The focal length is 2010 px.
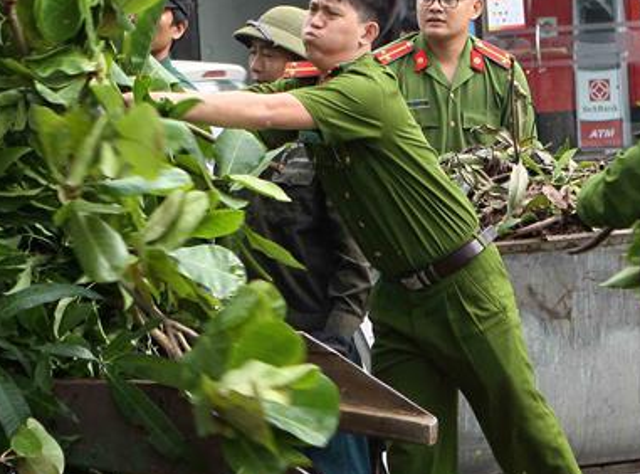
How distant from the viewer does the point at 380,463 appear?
6355mm

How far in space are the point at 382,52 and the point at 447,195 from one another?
1.28m

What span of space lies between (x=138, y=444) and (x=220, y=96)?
1.21m

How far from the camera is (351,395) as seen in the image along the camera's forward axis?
158 inches

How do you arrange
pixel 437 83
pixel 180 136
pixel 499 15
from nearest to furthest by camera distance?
pixel 180 136 < pixel 437 83 < pixel 499 15

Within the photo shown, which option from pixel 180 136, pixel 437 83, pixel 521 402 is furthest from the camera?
pixel 437 83

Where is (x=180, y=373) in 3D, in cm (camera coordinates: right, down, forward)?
(-21, 20, 298)

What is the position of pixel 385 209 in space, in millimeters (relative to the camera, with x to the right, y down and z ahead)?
(173, -73, 5285)

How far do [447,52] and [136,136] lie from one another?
3.83 metres

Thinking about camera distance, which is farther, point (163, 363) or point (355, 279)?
point (355, 279)

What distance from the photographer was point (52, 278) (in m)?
3.83

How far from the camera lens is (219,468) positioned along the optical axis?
3.55m

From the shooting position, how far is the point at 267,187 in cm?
401

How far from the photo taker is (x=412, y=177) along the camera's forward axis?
5.27 m

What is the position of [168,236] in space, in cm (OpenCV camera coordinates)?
(-22, 0, 294)

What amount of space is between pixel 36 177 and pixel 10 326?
32cm

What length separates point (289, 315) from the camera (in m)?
5.86

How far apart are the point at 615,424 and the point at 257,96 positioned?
1.80 m

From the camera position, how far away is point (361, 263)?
596cm

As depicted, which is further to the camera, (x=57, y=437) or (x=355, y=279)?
(x=355, y=279)

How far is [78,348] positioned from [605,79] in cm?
1814

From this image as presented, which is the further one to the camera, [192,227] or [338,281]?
[338,281]

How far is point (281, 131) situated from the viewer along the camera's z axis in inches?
225
